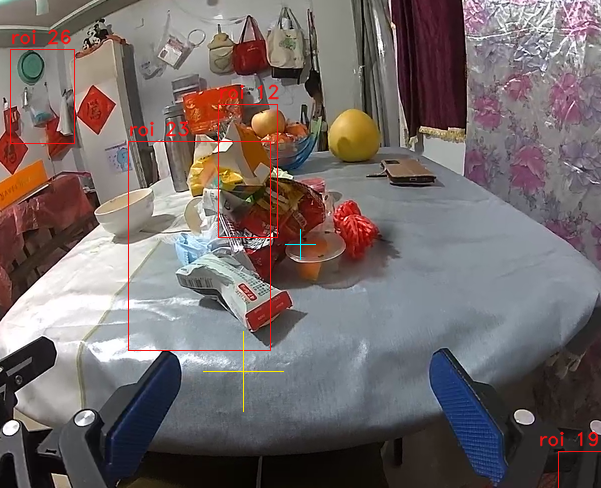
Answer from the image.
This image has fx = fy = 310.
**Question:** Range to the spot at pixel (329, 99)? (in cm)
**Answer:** 232.4 cm

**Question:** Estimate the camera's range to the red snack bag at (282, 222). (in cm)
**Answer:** 29.8 cm

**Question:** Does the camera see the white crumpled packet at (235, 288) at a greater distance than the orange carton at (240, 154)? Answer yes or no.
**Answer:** No

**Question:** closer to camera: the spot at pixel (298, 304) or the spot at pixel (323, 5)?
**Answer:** The spot at pixel (298, 304)

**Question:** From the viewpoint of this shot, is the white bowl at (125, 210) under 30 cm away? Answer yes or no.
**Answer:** No

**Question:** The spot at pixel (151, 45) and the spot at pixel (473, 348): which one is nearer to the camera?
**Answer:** The spot at pixel (473, 348)

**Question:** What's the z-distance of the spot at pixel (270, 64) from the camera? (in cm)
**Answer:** 216.8 cm

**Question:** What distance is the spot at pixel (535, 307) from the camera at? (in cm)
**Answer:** 19.9 cm

